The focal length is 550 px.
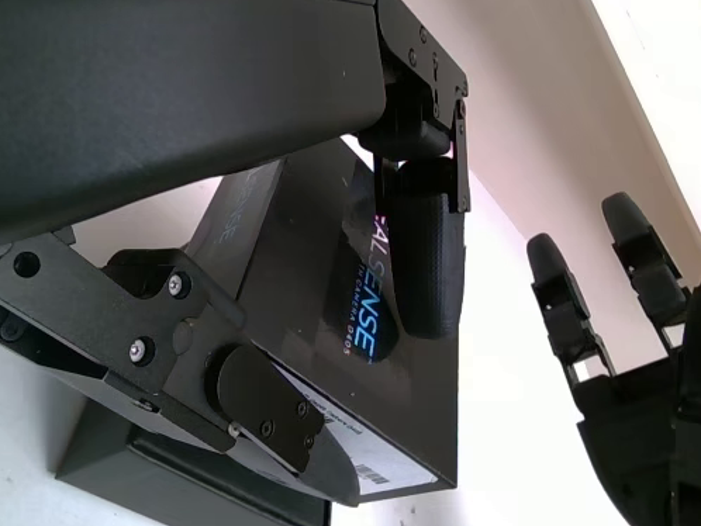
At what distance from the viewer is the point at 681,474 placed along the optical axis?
8.07 inches

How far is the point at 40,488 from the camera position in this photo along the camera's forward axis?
0.130 m

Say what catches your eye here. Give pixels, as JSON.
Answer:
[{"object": "lid", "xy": [308, 328]}]

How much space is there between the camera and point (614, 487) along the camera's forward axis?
9.14 inches

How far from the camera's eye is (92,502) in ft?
0.447

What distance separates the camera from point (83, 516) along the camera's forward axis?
134 millimetres

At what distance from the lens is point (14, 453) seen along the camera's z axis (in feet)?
0.424
